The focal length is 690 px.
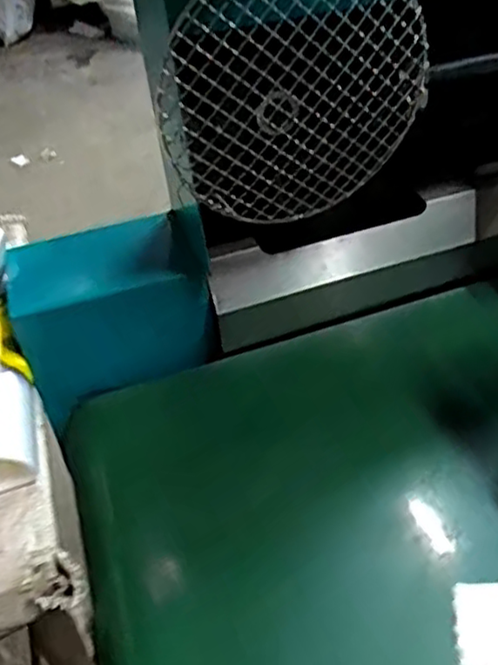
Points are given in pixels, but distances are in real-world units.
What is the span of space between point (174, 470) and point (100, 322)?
0.479 feet

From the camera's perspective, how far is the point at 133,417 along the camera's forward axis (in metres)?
0.592

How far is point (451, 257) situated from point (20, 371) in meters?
0.419

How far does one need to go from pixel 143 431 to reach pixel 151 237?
199 millimetres

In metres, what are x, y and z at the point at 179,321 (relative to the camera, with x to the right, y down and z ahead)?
(-0.063, -0.011, 0.634)

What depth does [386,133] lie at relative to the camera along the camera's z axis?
54.4cm

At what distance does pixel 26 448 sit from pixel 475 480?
1.157 feet

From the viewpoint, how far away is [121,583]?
53.1 cm

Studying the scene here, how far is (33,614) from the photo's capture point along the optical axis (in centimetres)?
50.2

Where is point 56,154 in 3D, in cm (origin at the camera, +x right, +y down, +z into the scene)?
(-75.5, -69.6, 269.4)

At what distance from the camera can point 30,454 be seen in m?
0.554

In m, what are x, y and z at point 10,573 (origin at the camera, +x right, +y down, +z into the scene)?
(-0.167, 0.168, 0.495)

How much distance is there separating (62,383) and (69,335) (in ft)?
0.175

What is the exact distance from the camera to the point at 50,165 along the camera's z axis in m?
2.750

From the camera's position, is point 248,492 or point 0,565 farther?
point 248,492

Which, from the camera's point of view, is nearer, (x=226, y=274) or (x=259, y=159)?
(x=259, y=159)

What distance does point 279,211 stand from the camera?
1.873 feet

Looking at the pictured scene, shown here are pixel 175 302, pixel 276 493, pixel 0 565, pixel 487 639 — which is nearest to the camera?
pixel 487 639

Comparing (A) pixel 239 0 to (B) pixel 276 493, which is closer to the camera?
(A) pixel 239 0

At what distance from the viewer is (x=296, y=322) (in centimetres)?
66.6

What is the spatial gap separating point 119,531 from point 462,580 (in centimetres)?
25.7

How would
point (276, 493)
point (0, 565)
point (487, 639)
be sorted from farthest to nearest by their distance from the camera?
point (276, 493)
point (0, 565)
point (487, 639)

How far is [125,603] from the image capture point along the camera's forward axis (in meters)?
0.525
